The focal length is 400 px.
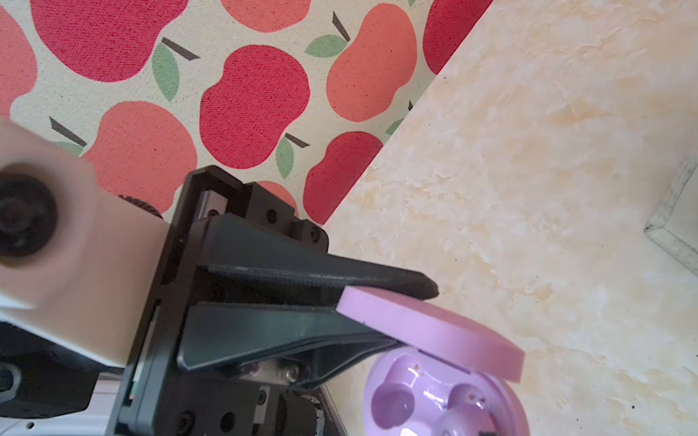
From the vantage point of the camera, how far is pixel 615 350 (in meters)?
0.320

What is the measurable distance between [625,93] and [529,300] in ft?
0.789

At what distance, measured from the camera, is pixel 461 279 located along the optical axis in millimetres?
458

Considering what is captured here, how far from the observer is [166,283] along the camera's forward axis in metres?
0.152

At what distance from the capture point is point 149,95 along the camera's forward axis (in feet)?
1.865

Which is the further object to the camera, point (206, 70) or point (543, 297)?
point (206, 70)

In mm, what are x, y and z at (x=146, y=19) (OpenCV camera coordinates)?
(-247, -228, 529)

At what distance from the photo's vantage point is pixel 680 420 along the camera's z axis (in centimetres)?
27.3

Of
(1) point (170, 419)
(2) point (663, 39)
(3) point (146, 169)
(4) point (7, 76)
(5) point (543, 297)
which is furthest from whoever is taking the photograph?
(3) point (146, 169)

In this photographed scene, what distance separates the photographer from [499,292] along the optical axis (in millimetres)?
419

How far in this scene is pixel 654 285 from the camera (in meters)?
0.320

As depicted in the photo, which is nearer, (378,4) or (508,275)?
(508,275)

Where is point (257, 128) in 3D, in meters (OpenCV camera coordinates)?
(-0.138, -0.130, 0.644)

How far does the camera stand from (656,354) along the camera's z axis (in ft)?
0.981

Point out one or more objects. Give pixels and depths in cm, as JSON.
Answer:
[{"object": "open lilac case", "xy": [384, 430], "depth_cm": 12.6}, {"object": "table", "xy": [553, 166], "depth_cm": 43.8}]

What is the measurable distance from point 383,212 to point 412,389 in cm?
48.5

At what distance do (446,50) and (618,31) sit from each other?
1.019 ft

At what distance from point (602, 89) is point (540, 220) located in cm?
16.2
